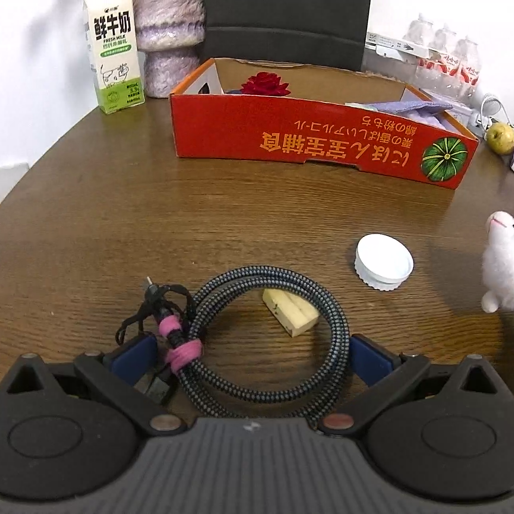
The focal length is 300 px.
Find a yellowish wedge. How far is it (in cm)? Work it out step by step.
Pixel: (292, 312)
Endpoints: (274, 288), (309, 329)
Size in the image = √((309 − 274)² + (329 − 288)²) = 54 px
Physical size ≈ 3.0 cm
Distance = focal length × physical size ÷ size in the image = 300 × 3.0 ÷ 54 = 16.7 cm
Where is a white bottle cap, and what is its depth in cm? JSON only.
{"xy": [384, 262], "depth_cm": 17.8}
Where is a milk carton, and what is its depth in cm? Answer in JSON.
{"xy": [114, 59], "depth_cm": 33.9}
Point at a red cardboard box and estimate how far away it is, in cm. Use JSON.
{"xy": [318, 138], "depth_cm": 25.7}
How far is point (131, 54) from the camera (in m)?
0.35
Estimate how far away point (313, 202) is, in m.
0.24
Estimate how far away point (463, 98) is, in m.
0.43
